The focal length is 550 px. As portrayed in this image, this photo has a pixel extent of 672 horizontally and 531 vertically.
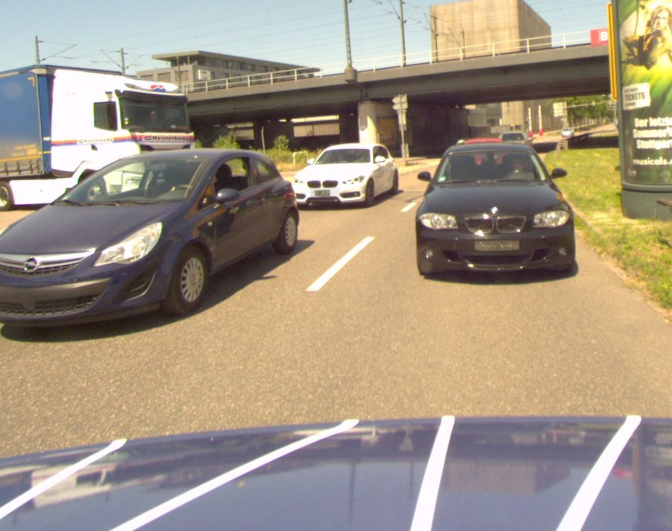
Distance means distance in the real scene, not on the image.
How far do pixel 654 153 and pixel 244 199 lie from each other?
5667mm

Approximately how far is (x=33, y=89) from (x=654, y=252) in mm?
16833

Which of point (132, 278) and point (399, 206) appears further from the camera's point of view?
point (399, 206)

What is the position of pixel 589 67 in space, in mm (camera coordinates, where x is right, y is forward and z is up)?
(16776, 32287, 12704)

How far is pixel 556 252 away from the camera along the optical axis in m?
5.33

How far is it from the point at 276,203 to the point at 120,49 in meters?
76.9

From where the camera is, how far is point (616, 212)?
888 cm

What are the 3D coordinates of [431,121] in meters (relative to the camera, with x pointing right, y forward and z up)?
(9.30, 51.10, 13.69)

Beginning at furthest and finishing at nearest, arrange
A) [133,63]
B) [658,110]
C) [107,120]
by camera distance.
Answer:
[133,63] > [107,120] > [658,110]

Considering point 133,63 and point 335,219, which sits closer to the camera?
point 335,219

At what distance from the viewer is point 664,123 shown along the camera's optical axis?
6.79m

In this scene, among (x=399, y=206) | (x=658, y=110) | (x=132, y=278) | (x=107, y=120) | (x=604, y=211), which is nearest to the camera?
(x=132, y=278)

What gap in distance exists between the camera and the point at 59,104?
1664 centimetres

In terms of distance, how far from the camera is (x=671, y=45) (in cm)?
648

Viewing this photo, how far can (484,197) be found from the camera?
600 cm

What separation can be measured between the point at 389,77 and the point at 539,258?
36.9 metres

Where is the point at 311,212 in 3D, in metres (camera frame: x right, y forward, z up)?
(-0.44, 12.91, 1.22)

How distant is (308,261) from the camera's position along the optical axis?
7.87 m

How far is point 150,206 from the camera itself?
7.13 metres

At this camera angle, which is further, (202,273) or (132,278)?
(202,273)

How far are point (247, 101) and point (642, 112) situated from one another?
1893 inches

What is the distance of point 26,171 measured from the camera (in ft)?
58.1

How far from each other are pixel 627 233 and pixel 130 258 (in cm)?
617
